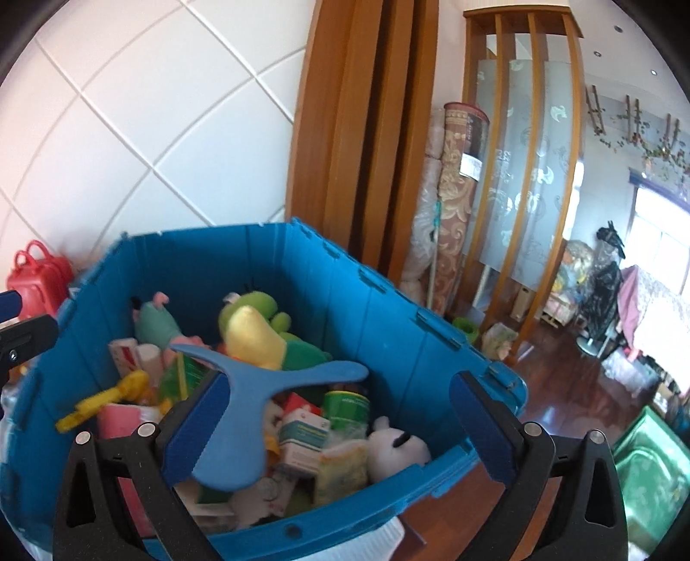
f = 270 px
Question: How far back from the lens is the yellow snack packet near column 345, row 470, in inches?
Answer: 7.1 inches

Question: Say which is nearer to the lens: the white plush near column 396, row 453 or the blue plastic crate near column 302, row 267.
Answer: the white plush

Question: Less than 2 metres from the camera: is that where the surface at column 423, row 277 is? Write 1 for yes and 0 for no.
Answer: 1

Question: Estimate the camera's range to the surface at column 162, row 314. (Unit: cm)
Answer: 38.1 centimetres

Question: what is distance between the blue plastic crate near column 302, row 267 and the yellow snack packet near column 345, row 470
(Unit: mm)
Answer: 399 millimetres

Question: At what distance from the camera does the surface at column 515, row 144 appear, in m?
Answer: 0.921 metres

